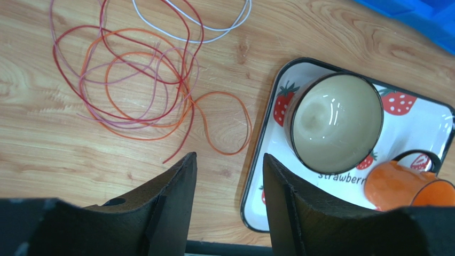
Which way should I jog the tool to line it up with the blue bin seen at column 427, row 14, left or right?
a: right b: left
a: right
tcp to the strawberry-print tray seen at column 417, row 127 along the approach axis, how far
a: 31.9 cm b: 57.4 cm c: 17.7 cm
c: 17.7 cm
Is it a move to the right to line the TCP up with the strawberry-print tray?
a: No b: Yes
b: Yes
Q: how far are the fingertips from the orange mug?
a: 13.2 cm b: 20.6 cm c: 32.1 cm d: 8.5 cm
c: 32.1 cm
